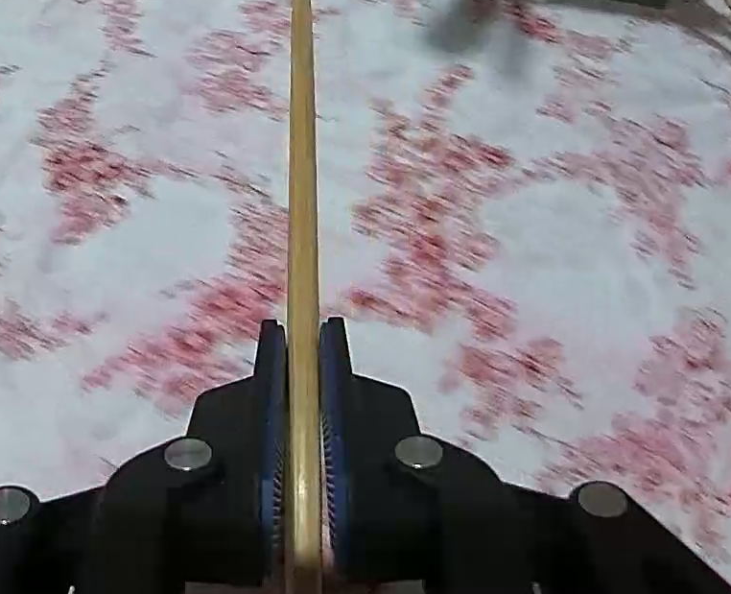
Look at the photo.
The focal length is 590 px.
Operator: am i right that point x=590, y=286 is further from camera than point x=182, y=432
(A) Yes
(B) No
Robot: (A) Yes
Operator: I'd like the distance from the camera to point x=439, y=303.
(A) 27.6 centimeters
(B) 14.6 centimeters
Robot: (B) 14.6 centimeters
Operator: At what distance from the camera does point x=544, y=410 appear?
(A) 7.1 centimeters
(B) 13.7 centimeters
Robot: (B) 13.7 centimeters
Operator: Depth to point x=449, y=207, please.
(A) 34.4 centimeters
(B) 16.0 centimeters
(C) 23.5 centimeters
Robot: (B) 16.0 centimeters
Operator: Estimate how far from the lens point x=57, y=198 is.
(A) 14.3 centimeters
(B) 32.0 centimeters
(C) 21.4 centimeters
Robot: (A) 14.3 centimeters
